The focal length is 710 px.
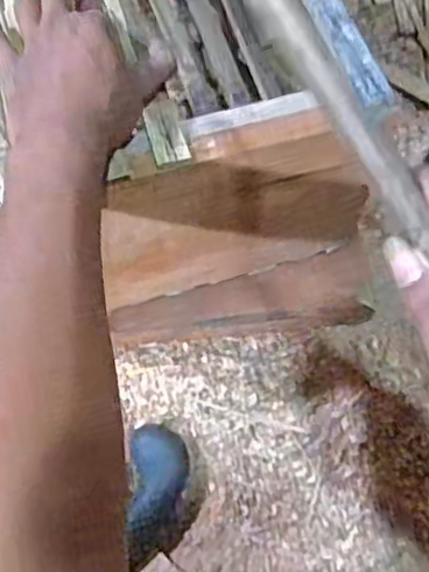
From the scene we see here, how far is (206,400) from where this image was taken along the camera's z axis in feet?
2.038

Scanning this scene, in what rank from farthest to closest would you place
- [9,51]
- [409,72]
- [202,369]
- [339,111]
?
[409,72] → [202,369] → [9,51] → [339,111]

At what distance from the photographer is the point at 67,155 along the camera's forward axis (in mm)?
361

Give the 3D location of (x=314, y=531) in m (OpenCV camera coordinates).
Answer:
(0.077, 0.190, 0.581)

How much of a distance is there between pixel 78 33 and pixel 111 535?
28.0cm

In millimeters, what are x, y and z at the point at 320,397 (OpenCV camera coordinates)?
(89, 94, 621)

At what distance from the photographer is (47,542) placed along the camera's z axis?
24.9 cm

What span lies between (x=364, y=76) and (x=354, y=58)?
0.017 m

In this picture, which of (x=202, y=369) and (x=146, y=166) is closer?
(x=146, y=166)

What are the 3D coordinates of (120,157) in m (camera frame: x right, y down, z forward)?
(-0.058, -0.079, 0.431)

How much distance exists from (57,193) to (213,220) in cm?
19.3

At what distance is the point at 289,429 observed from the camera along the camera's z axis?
61.1cm

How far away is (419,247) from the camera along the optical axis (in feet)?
0.988

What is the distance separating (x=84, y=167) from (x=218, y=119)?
4.70 inches

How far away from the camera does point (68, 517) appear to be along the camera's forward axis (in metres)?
0.258

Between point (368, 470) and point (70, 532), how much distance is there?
383 millimetres

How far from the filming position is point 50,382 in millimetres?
290

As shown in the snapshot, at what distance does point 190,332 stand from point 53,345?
0.344 meters

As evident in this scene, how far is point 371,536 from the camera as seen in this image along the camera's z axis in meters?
0.572

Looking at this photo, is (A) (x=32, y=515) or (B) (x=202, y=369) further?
(B) (x=202, y=369)

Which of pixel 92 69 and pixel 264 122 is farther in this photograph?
pixel 264 122

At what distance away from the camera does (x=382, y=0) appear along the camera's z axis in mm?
815

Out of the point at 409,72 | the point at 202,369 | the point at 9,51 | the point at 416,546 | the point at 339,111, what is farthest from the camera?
the point at 409,72
